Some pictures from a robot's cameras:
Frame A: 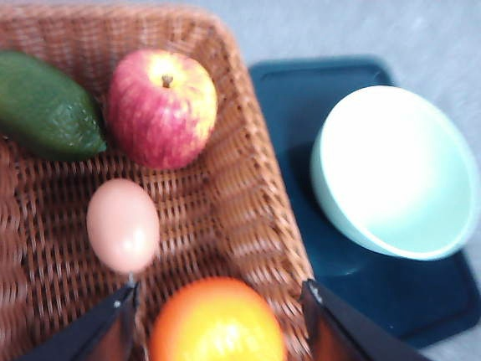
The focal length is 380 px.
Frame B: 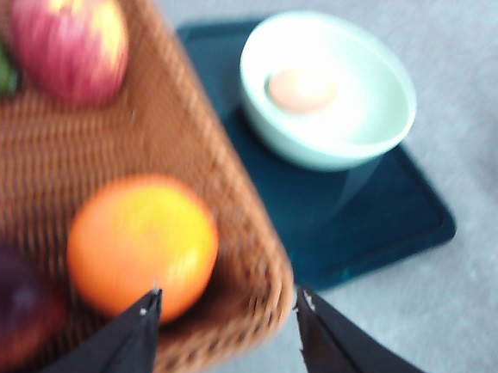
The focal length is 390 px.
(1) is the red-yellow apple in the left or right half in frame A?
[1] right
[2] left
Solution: 2
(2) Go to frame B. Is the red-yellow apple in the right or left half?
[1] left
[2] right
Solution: 1
